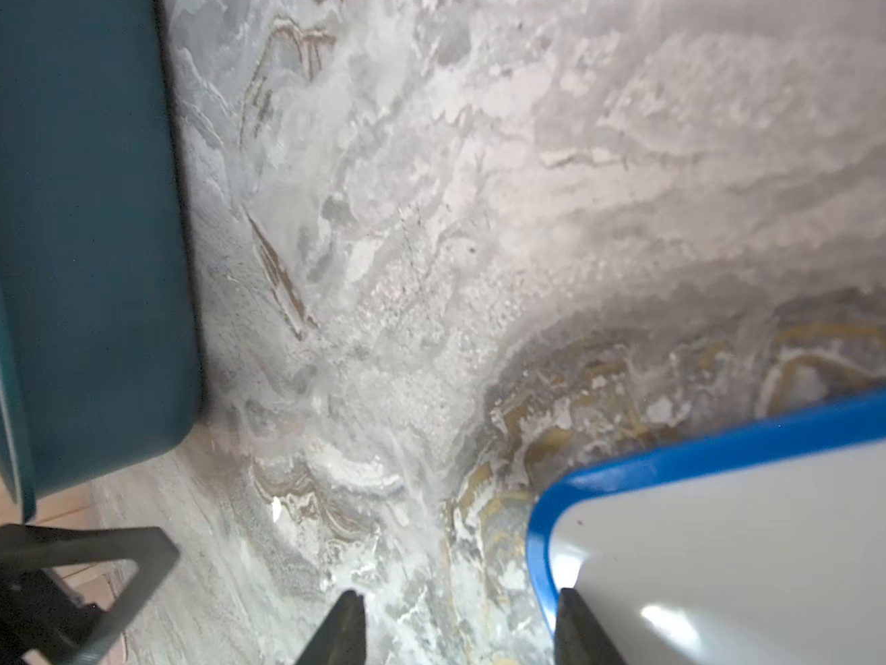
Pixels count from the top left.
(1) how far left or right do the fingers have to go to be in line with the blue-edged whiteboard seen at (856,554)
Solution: Right 2.3 inches.
